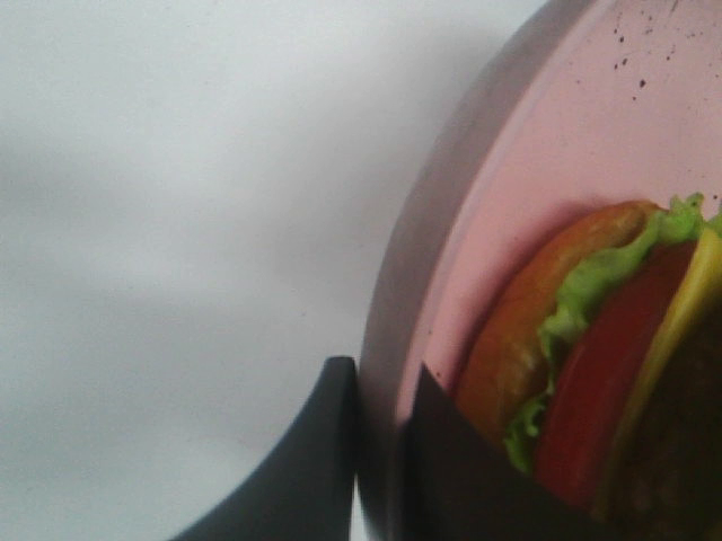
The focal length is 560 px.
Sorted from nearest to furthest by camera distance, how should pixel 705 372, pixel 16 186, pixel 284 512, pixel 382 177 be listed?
1. pixel 284 512
2. pixel 705 372
3. pixel 16 186
4. pixel 382 177

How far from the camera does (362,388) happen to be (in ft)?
0.332

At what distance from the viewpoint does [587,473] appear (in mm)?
111

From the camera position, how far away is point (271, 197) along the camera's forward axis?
199 mm

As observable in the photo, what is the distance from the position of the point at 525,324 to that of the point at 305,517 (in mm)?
76

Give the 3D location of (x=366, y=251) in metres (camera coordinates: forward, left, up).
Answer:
(0.230, -0.002, 0.000)

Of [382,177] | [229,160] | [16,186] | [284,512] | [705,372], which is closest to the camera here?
[284,512]

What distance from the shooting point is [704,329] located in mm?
110

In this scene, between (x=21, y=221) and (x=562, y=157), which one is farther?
(x=21, y=221)

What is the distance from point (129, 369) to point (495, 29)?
184mm

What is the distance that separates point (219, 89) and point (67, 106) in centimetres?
4.3

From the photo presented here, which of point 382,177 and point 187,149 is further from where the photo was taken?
point 382,177

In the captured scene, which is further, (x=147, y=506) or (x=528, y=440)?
(x=147, y=506)

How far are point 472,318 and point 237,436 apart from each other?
0.142m

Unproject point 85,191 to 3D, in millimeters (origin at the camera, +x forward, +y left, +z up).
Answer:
(167, 81, 18)

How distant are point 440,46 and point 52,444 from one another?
195 millimetres

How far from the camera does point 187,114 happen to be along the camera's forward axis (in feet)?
0.568

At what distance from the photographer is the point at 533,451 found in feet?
0.399

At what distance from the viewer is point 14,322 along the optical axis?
0.172 m

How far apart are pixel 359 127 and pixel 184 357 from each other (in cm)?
10.5

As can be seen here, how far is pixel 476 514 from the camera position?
0.210ft

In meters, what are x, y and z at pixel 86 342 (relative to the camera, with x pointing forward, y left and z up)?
(0.186, 0.090, -0.030)

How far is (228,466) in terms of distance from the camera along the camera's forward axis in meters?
0.238
